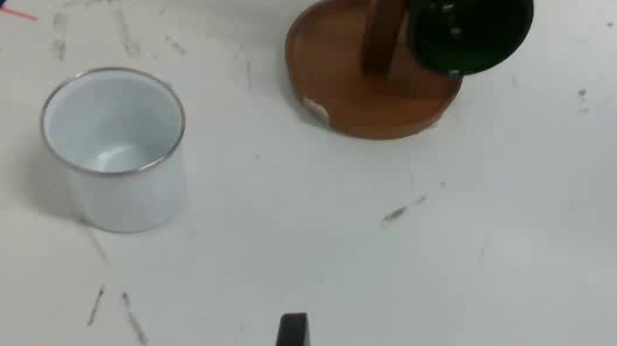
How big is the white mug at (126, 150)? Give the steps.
Physical size ~ 10.7 cm
Edge pixels: (87, 72), (163, 221)
Size in pixels = sqrt((163 - 87)**2 + (221 - 72)**2) = 167 px
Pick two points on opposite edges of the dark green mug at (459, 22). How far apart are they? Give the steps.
Physical size ~ 8.3 cm
Edge pixels: (410, 22), (530, 22)
Size in pixels = 530 - 410 = 120 px
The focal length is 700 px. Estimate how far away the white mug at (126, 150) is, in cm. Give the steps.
Depth = focal length * physical size / size in pixels = 700 * 10.7 / 167 = 44.9 cm
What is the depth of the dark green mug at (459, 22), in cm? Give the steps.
Depth = focal length * physical size / size in pixels = 700 * 8.3 / 120 = 48.4 cm
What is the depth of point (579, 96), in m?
0.61
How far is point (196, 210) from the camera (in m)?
0.50
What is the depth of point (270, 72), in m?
0.57
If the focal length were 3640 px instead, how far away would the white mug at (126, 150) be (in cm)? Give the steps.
Depth = focal length * physical size / size in pixels = 3640 * 10.7 / 167 = 233.2 cm
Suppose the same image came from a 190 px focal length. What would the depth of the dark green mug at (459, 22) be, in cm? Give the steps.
Depth = focal length * physical size / size in pixels = 190 * 8.3 / 120 = 13.1 cm
